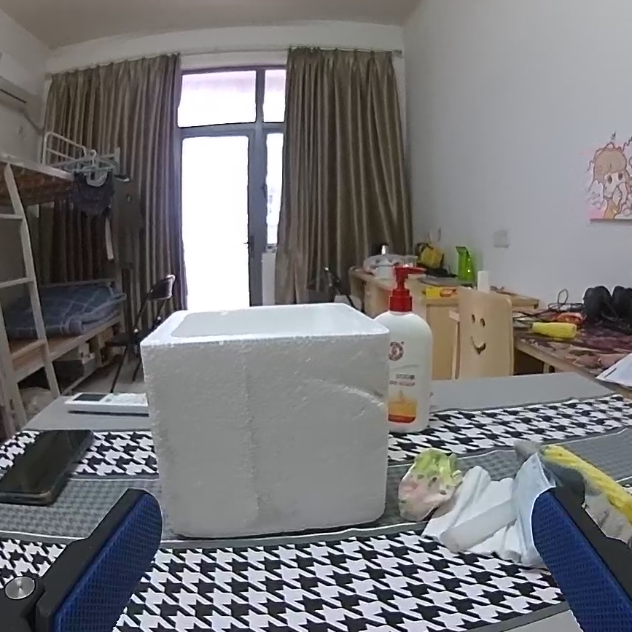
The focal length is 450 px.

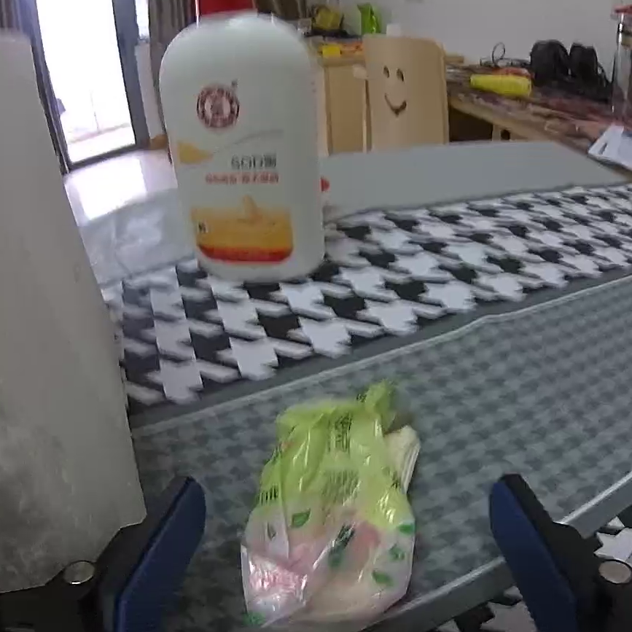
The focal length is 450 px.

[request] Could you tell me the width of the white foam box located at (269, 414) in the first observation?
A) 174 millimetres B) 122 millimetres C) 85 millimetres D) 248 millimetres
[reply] A
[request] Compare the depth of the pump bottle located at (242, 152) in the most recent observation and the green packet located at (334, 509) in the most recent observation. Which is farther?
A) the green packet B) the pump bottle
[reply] B
